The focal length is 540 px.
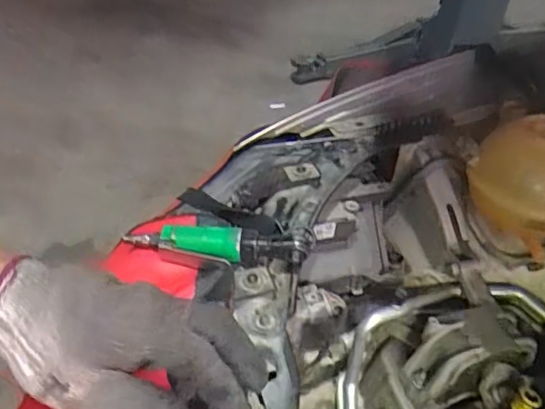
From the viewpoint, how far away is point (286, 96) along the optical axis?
2.87m

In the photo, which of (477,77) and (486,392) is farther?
(477,77)

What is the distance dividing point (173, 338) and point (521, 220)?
52.9 cm

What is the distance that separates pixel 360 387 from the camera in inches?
31.76

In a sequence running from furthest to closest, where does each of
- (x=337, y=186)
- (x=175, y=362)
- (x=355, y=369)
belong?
(x=355, y=369)
(x=337, y=186)
(x=175, y=362)

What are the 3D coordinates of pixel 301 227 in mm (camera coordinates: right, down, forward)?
(32, 25, 594)

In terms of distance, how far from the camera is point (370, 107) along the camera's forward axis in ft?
2.57

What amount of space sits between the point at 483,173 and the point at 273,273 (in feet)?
1.13

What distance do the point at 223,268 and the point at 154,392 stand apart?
0.814 feet

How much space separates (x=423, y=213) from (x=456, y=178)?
72 millimetres

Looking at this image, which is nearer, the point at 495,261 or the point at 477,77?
the point at 495,261

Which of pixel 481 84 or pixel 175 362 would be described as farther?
pixel 481 84

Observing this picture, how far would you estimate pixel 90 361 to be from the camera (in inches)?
11.41

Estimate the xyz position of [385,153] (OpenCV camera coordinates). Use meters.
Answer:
(0.149, -0.068, 0.718)

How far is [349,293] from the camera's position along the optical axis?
0.77 m

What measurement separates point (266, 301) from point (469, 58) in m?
0.53

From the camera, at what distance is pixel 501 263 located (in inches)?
30.72

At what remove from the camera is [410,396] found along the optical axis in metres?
0.72

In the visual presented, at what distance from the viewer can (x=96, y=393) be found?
0.952 feet

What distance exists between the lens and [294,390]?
48.0cm

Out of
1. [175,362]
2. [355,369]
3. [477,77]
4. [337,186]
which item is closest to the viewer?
[175,362]

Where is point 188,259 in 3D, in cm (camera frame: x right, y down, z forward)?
(-8.9, 5.8, 56.2)

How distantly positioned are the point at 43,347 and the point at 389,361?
1.979ft
